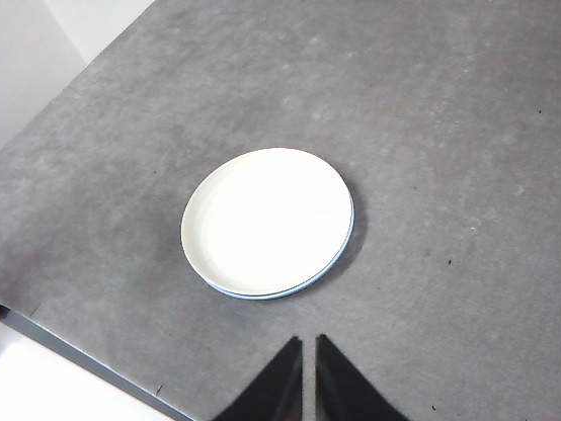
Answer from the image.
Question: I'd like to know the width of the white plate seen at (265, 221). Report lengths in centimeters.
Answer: about 20.3 cm

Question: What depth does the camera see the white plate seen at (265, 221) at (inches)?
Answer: about 21.8 in

